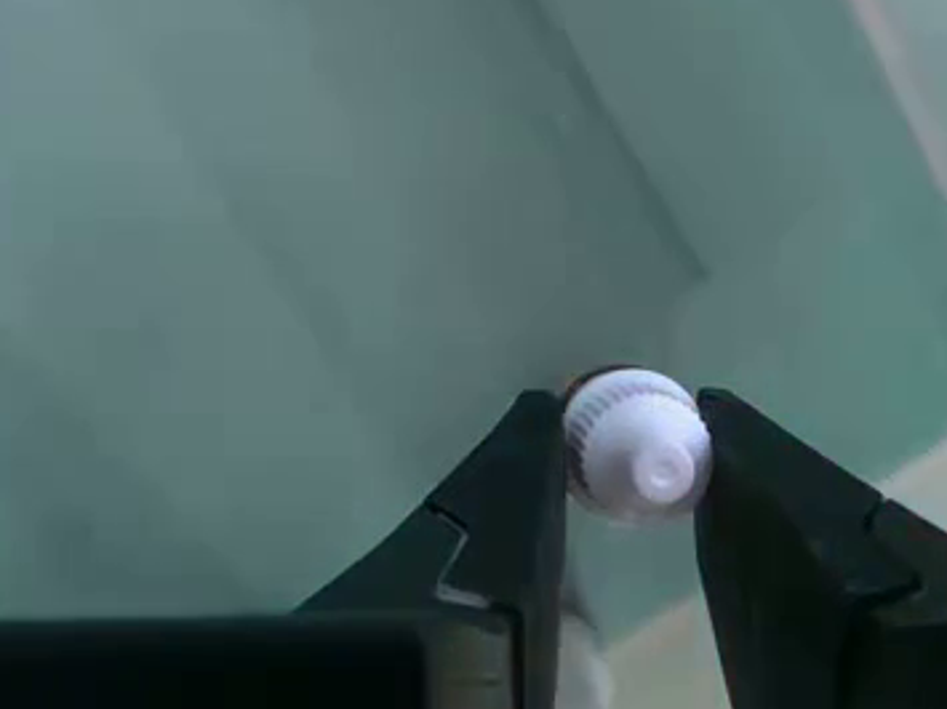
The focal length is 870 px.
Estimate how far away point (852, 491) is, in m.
0.08
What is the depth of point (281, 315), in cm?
12.8
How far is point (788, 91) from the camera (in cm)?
13.2
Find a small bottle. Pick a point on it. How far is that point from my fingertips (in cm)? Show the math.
Where the fingertips would meet: at (650, 443), depth ≈ 10.9 cm
Small bottle: at (638, 446), depth ≈ 9.5 cm
Forward = object depth − fingertip depth = 9.5 − 10.9 = -1.4 cm
Right of the fingertips ≈ -0.3 cm
Down from the fingertips ≈ -0.2 cm
Distance = √(forward² + right² + down²) = √((-1.4)² + (-0.3)² + (-0.2)²) = 1.4 cm
